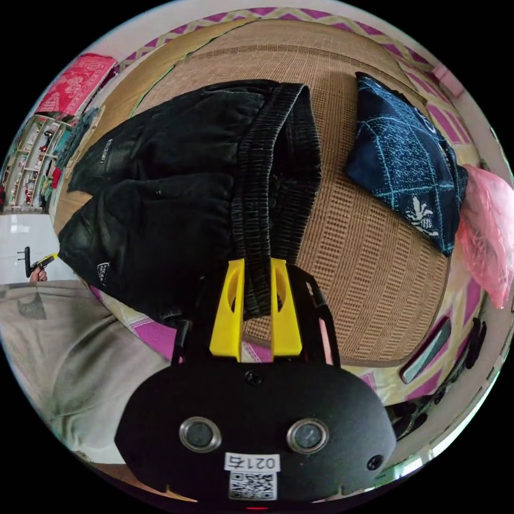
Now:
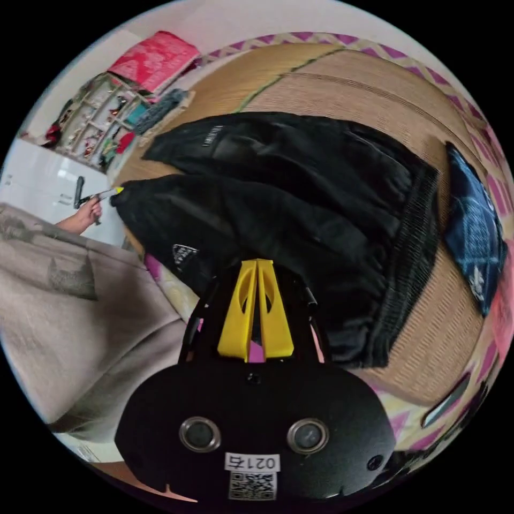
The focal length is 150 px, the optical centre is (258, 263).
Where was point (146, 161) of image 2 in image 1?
[70, 193]
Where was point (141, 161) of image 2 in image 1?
[67, 194]
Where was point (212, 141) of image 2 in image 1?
[105, 156]
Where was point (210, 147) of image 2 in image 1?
[104, 162]
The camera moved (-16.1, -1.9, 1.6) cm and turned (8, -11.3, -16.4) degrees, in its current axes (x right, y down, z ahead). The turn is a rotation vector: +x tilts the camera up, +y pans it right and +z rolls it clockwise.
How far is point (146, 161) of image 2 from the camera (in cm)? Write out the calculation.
Same point in image 1: (70, 193)
Lens distortion: too large to triangulate
Depth by eye ≈ 48.9 cm
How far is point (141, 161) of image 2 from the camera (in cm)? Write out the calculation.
Same point in image 1: (67, 194)
Lens distortion: too large to triangulate
Depth by eye ≈ 51.1 cm
